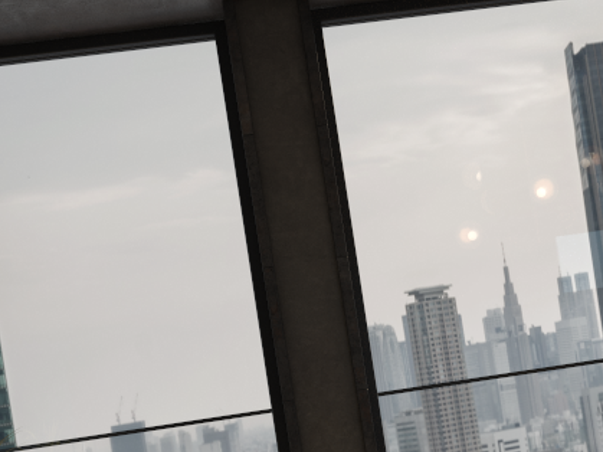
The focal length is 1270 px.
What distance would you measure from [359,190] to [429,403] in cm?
106

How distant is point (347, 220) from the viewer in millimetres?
6027

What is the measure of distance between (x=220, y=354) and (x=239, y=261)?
446mm

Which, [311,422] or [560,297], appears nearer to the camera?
[311,422]

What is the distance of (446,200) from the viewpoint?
609 centimetres

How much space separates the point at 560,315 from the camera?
601cm

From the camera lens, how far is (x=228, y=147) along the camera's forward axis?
6117 mm

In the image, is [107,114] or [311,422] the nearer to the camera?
[311,422]

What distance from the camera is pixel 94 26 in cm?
605

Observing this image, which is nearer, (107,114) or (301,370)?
(301,370)

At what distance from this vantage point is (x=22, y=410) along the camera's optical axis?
5.93 m

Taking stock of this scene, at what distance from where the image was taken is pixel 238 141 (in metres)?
6.08

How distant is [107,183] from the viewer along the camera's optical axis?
6.08 metres

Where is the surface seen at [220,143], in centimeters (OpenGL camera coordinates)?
(-37, 38, -612)

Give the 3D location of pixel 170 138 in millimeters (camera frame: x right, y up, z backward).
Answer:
(-601, 392, -6118)

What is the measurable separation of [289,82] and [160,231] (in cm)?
91

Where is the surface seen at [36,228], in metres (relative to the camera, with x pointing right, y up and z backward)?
(-1.21, -0.02, -6.05)

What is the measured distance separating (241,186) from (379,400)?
1.19m

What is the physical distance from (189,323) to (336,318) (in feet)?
2.37

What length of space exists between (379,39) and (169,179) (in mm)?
1193

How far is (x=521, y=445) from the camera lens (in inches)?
233
